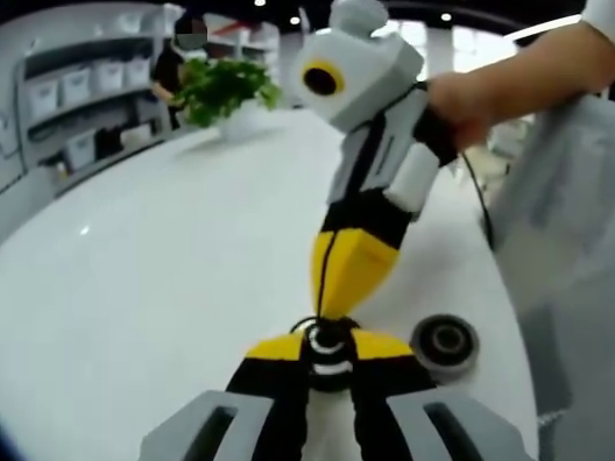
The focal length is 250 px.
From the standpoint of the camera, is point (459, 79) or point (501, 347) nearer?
point (501, 347)

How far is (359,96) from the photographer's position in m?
0.13

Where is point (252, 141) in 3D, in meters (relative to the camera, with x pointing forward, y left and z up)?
(0.716, 0.173, 0.272)

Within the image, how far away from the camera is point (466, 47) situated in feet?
9.97

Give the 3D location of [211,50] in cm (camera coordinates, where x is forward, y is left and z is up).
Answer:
(240.9, 129.6, 229.5)

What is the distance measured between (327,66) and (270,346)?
147mm

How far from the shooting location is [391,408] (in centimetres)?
5.3

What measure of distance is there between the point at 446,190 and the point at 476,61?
521.9 cm

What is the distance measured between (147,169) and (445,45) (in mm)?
5247

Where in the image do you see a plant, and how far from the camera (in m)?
(224, 85), 0.605 m

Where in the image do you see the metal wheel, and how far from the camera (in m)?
(327, 342), 0.120 m

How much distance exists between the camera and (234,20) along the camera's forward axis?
2.74 meters

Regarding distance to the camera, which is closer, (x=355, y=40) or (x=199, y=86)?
(x=355, y=40)

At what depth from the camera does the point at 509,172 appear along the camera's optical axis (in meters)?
0.21

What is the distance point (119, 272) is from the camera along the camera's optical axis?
0.21 m

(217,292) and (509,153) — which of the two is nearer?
(217,292)

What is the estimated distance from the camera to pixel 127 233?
11.15 inches

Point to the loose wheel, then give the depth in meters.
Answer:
(444,342), 0.108 meters

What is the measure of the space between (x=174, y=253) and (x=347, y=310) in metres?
0.20

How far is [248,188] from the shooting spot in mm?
373
